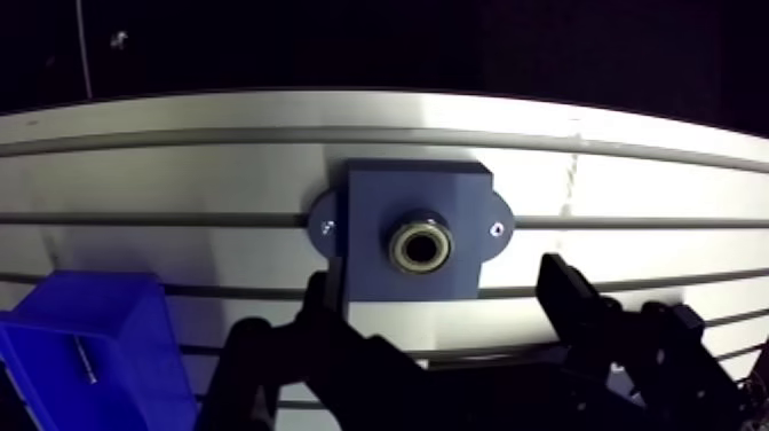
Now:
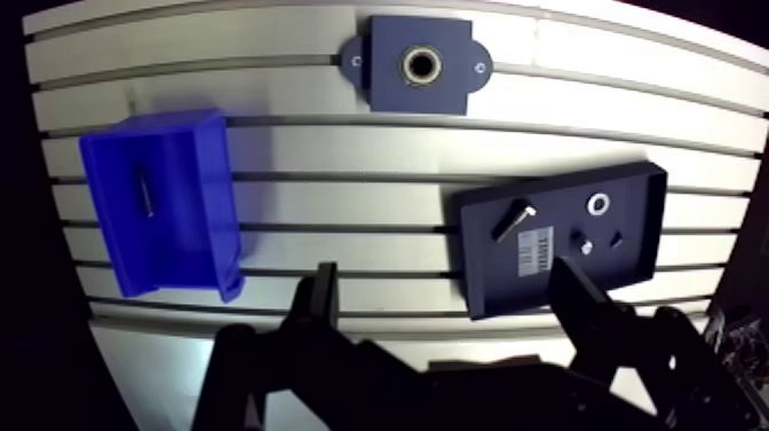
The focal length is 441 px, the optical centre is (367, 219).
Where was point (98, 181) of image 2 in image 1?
[19, 363]
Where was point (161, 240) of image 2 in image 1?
[111, 402]
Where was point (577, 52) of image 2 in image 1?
[619, 192]
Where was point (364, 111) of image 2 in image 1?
hidden
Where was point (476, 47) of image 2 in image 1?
[494, 204]
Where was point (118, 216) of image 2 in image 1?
[53, 393]
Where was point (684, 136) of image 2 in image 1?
[725, 268]
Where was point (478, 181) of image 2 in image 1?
[485, 351]
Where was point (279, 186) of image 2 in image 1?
hidden
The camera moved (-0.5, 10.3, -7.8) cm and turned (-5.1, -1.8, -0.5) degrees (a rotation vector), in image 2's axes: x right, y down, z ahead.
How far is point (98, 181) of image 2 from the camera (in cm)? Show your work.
In image 1: (19, 363)
Lens distortion: too large to triangulate
Estimated depth ≈ 29.7 cm
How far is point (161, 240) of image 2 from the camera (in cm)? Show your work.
In image 1: (111, 402)
Lens distortion: too large to triangulate
Estimated depth ≈ 39.6 cm
